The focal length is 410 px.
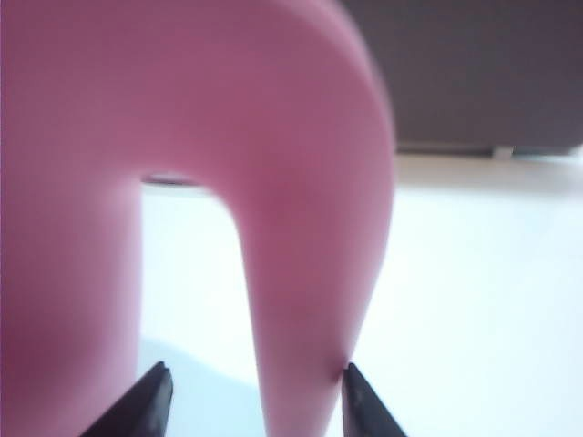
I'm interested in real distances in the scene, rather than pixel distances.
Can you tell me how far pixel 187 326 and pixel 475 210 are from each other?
0.32 m

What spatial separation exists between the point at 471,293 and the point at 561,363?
0.242 feet

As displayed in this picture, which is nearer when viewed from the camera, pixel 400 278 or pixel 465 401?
pixel 465 401

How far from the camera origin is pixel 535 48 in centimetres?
46.9

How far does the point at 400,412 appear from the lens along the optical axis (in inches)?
8.94

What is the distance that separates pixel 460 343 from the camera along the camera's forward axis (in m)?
0.27

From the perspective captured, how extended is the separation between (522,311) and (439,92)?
0.989 ft

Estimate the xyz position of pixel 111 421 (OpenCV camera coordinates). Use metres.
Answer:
(-0.034, 0.038, 0.076)

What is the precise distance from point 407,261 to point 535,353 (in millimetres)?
114

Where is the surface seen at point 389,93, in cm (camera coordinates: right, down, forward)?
(11.4, -15.3, 51.2)

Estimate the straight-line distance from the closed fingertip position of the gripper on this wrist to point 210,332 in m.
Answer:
0.19

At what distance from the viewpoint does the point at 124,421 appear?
0.251 feet

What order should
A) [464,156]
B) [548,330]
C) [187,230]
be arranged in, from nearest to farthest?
[548,330] < [187,230] < [464,156]

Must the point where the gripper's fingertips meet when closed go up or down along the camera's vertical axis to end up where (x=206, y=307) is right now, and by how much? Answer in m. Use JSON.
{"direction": "down", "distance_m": 0.027}

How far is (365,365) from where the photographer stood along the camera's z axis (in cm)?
25.4

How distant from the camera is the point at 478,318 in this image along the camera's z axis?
0.29 m

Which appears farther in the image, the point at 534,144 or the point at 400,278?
the point at 534,144

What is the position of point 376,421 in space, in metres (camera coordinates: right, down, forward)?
(0.015, 0.039, 0.079)

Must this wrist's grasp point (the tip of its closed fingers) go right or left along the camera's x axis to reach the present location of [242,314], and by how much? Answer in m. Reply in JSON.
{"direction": "left", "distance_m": 0.029}

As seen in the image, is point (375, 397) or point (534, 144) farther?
point (534, 144)

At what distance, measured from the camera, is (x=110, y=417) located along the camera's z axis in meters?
0.08

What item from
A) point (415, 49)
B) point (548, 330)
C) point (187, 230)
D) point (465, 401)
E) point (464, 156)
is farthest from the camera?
point (464, 156)

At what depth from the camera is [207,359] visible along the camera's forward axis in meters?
0.25

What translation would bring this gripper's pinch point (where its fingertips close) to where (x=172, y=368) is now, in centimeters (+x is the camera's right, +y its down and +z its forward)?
(-6.5, 5.3, 15.2)

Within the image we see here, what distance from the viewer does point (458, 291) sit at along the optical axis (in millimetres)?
320

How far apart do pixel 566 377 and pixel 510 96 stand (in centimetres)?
36.2

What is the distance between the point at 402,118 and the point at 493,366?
0.35m
